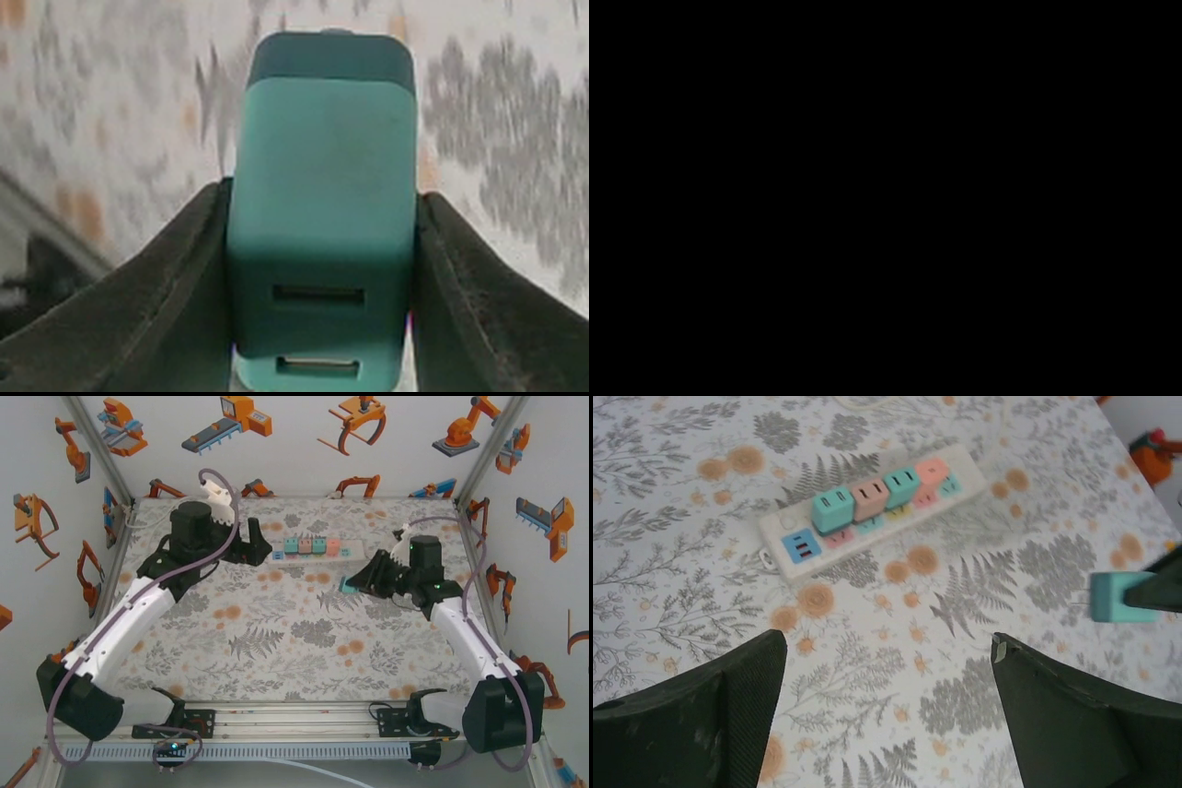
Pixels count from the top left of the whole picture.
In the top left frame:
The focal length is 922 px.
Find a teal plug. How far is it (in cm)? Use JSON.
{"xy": [325, 140], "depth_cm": 13.4}
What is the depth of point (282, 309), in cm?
13.0
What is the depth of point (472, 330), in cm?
8.7
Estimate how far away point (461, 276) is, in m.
0.10
